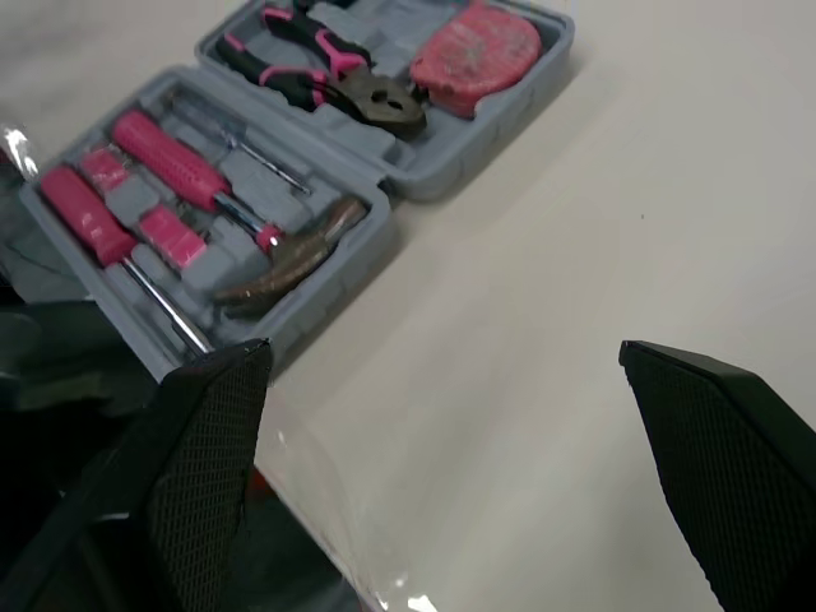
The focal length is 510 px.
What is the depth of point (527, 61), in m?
0.234
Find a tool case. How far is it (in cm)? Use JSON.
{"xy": [344, 156], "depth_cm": 24.0}
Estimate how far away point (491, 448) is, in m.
0.173
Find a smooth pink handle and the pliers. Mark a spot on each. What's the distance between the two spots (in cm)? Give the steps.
Smooth pink handle: pixel (69, 194), depth ≈ 26.2 cm
Pliers: pixel (372, 98), depth ≈ 25.2 cm
Difference across the image ≈ 16.5 cm
Depth difference = 26.2 - 25.2 = 1.0 cm
Straight-line distance = √(difference across the image² + depth difference²) = √(16.5² + 1.0²) = 16.5 cm
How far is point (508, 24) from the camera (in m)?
0.248
